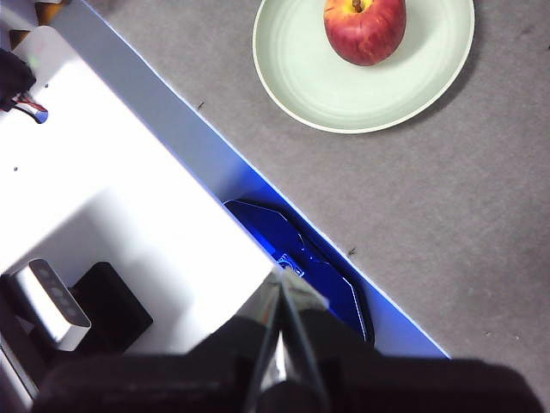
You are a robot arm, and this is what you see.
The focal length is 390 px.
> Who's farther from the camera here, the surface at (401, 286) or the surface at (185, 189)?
The surface at (185, 189)
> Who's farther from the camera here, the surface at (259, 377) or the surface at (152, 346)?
The surface at (152, 346)
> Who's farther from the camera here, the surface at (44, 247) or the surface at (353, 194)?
The surface at (44, 247)
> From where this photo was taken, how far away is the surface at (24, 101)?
46.1 centimeters
